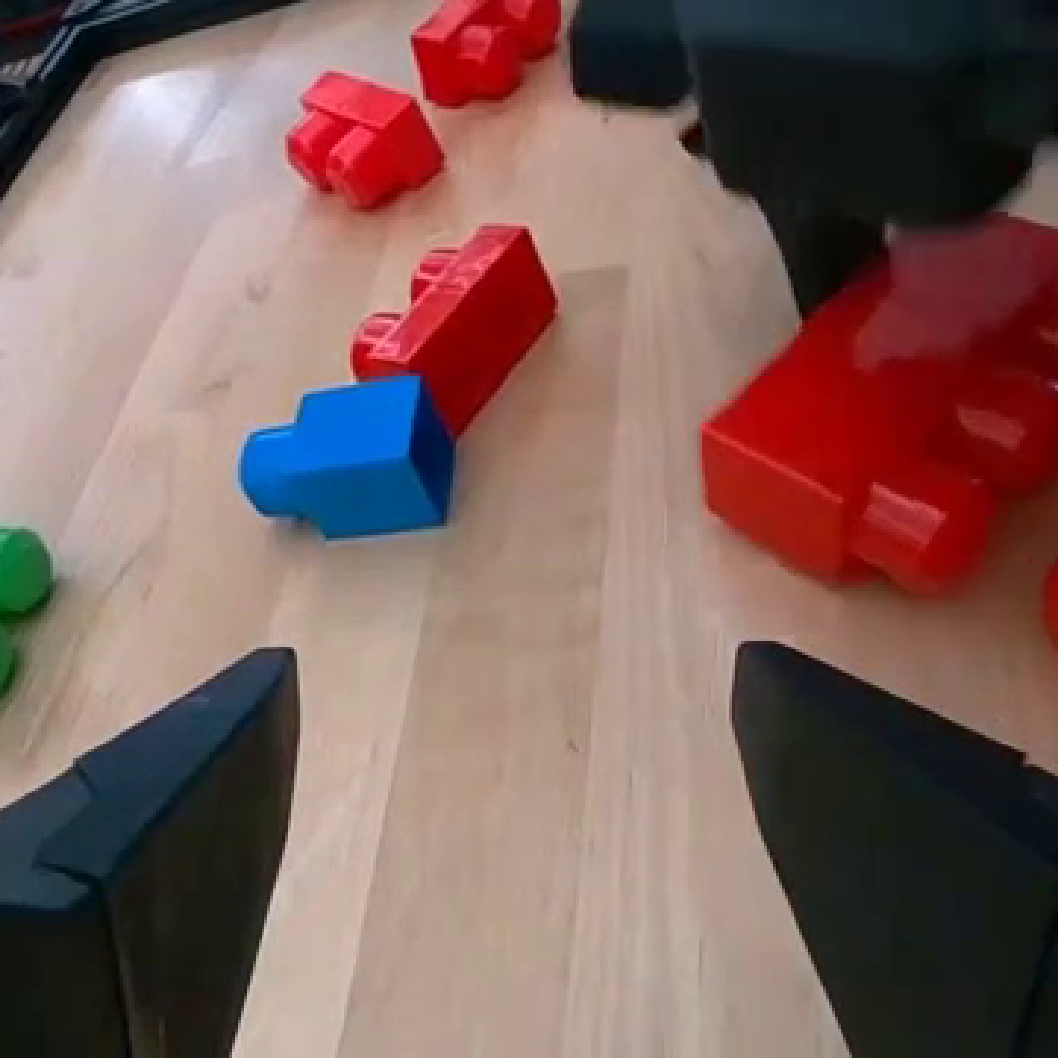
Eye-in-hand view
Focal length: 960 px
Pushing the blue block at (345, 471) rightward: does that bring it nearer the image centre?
yes

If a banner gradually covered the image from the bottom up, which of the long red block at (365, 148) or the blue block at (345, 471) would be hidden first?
the blue block

